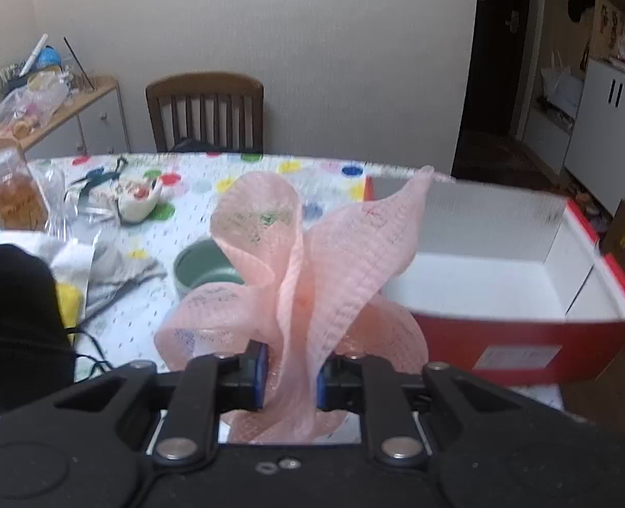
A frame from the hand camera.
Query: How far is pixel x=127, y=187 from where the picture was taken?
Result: From where the picture was taken, pixel x=127, y=187 is about 56.3 centimetres away.
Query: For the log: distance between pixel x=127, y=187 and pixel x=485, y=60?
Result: The distance of pixel x=127, y=187 from pixel x=485, y=60 is about 286.3 centimetres.
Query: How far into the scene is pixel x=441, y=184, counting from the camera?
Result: Pixel x=441, y=184 has a depth from the camera of 41.9 centimetres.
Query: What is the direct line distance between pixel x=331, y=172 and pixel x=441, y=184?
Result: In the real scene, pixel x=331, y=172 and pixel x=441, y=184 are separated by 25.7 centimetres, point to point.
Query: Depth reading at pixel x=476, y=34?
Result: From the viewpoint of this photo, pixel x=476, y=34 is 233.8 centimetres away.
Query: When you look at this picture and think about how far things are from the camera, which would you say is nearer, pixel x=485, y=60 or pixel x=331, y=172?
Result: Between pixel x=485, y=60 and pixel x=331, y=172, the one closer to the camera is pixel x=331, y=172.
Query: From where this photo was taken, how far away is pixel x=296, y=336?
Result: The z-distance from the camera to pixel x=296, y=336 is 11.7 centimetres.
